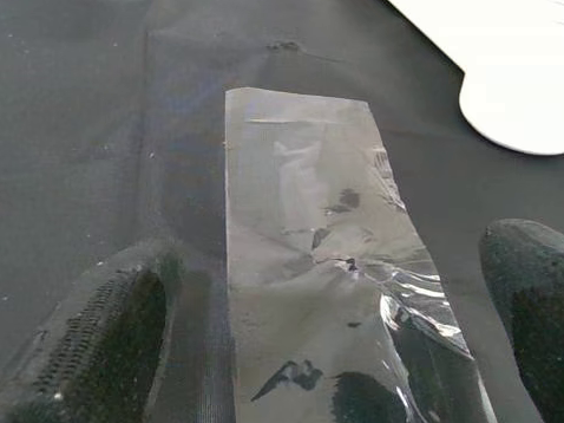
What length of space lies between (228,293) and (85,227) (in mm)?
56

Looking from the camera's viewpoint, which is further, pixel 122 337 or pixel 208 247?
pixel 208 247

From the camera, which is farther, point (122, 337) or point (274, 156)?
point (274, 156)

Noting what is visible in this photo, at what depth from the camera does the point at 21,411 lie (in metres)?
0.058

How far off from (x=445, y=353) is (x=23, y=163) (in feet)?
0.460

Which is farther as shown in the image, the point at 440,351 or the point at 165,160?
the point at 165,160

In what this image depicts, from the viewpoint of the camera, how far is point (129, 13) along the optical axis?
236 millimetres

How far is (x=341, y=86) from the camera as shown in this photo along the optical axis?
208 mm

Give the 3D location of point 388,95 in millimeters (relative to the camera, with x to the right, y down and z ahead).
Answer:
(46, -50, 204)

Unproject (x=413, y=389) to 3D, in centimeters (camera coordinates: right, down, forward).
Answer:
(2.6, 3.6, 9.6)

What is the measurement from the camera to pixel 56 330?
0.218 ft

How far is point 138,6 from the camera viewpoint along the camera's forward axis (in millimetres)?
241

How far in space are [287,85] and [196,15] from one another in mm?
73

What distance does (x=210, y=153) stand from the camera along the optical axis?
166 millimetres

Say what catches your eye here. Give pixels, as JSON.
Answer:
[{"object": "clear plastic bag", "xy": [316, 291]}]

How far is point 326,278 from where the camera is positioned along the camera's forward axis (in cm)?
11.3

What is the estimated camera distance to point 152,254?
0.289 ft

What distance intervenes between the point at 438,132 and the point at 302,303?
11.0 centimetres
